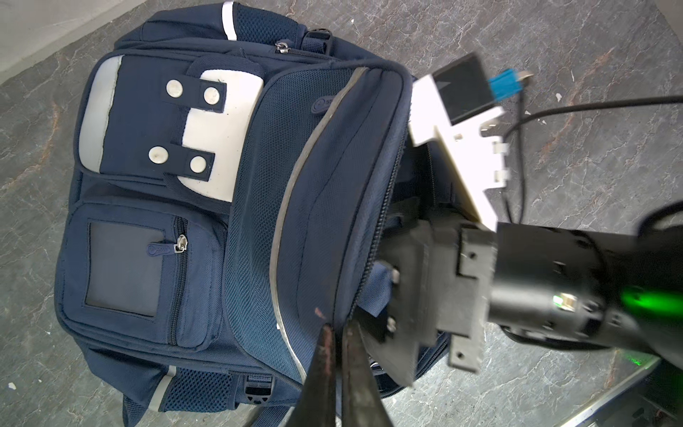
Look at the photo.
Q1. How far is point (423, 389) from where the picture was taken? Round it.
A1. Approx. 29 cm.

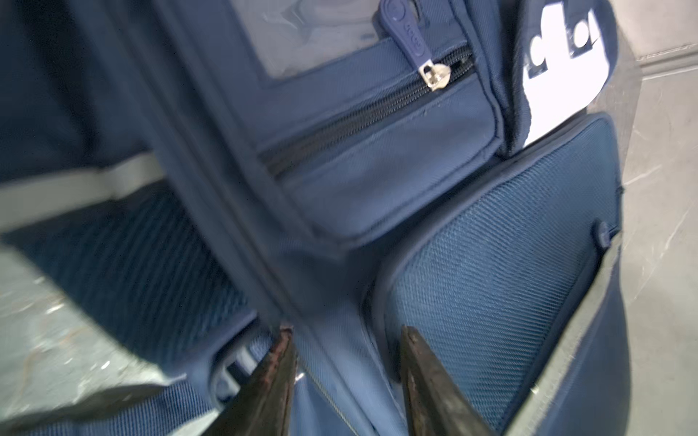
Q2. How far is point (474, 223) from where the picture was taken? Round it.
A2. Approx. 12 cm.

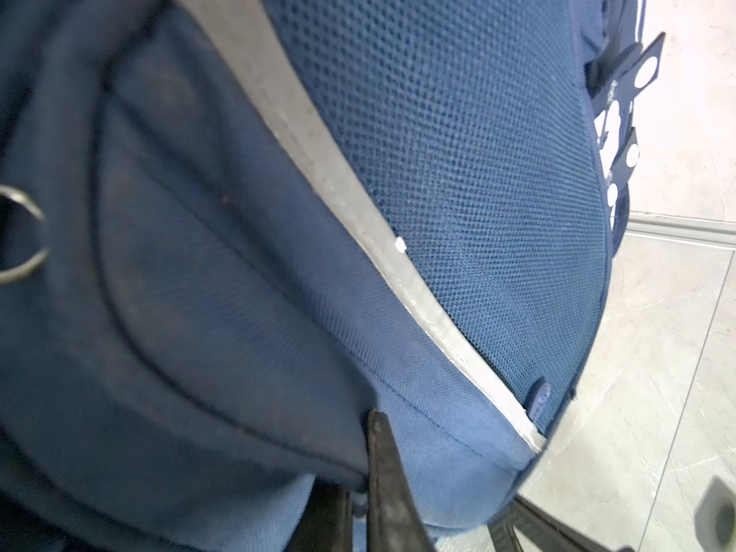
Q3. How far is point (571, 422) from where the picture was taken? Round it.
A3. Approx. 64 cm.

